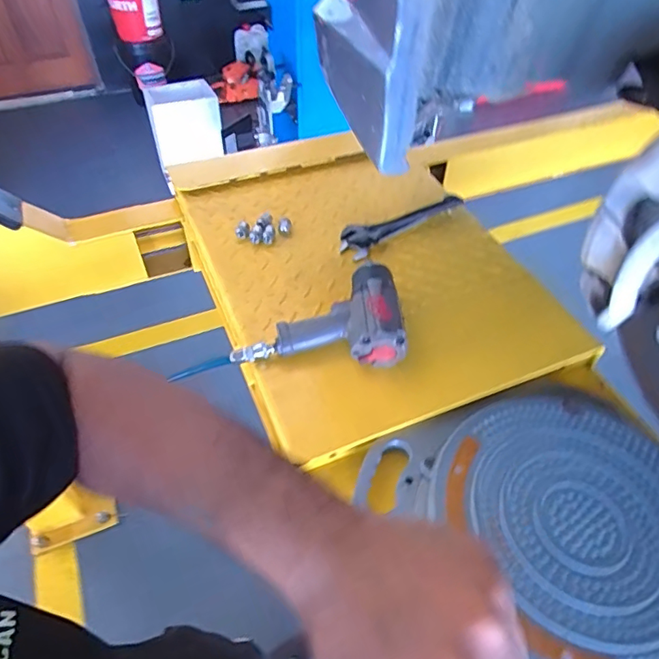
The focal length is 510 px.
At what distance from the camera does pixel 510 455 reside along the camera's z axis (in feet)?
2.069

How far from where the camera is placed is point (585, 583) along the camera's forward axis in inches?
21.04

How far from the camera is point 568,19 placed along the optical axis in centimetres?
54.9

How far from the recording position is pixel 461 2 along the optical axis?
50.7 centimetres

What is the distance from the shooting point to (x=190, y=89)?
2.504m

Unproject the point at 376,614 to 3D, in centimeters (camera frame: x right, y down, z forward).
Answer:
(2.0, 12.2, 21.7)

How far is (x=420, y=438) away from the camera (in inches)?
26.15

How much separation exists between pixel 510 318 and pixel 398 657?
2.115 feet

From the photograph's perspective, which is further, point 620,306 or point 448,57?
point 448,57

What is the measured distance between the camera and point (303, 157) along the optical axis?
1.057m

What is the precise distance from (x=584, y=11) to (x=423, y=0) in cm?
24.7

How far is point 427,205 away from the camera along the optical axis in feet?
3.170

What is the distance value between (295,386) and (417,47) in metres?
0.437

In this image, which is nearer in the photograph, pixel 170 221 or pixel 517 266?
pixel 517 266

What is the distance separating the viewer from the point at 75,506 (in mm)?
1479

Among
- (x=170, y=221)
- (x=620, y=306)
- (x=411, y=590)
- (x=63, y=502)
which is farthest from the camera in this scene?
(x=63, y=502)

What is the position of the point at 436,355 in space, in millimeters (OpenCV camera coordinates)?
(153, 38, 730)

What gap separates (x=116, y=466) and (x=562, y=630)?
0.461m

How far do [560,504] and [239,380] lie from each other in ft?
1.429

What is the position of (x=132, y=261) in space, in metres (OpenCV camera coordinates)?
(-0.397, -0.137, 1.024)

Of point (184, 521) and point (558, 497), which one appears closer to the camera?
point (184, 521)

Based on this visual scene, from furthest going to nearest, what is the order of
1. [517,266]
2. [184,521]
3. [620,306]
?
[517,266] → [620,306] → [184,521]

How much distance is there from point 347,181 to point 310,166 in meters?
0.084
